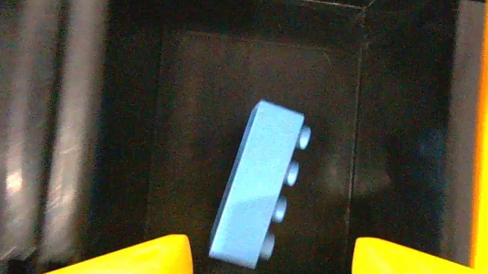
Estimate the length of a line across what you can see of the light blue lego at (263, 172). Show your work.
Actual span ≈ 6.5 cm
Opposite edges: (234, 263), (285, 108)
Span in pixels = sqrt((285 - 234)^2 + (263 - 108)^2) = 163 px
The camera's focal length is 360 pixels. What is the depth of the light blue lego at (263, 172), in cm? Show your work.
Distance from the camera = focal length * actual span / span in pixels = 360 * 6.5 / 163 = 14.4 cm
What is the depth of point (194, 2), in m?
0.172
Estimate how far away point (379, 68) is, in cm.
16.0
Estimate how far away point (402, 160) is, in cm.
13.1
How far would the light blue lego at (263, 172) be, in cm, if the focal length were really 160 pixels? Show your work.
Distance from the camera = focal length * actual span / span in pixels = 160 * 6.5 / 163 = 6.4 cm
